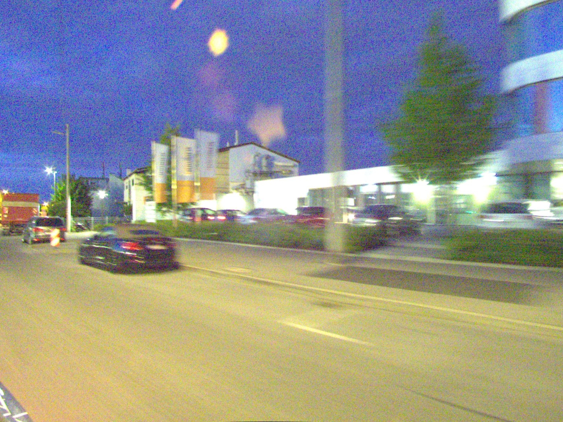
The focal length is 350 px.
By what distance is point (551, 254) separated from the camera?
28.5 ft

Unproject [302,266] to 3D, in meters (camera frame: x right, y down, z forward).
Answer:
(0.61, 1.56, 10.23)

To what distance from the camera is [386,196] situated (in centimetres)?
2797

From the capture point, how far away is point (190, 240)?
62.3 ft

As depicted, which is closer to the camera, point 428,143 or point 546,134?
point 428,143

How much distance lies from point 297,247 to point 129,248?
6610mm

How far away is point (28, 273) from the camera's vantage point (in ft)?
32.5

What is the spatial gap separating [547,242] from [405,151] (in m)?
6.62

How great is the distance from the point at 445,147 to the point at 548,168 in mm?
12319

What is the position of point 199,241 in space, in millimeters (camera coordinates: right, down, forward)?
(-4257, 1554, 18090)

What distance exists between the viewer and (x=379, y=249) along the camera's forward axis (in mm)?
12599

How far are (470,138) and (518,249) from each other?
22.7 ft

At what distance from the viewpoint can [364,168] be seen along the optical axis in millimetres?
27691

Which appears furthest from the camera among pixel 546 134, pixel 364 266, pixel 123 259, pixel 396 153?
pixel 546 134

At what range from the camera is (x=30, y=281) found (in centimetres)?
836

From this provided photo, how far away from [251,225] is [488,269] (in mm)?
10626

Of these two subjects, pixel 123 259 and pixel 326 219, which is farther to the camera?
pixel 326 219

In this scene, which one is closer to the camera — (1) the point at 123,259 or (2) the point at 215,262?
(1) the point at 123,259

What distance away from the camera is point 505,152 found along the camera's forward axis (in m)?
17.9

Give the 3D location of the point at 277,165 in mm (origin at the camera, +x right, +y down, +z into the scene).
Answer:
(-704, -7472, 59274)

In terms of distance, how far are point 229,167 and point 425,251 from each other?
46.5 m

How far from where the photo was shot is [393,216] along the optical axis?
15219 millimetres

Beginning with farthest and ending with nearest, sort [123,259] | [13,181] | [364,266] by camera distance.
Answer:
[13,181] → [364,266] → [123,259]
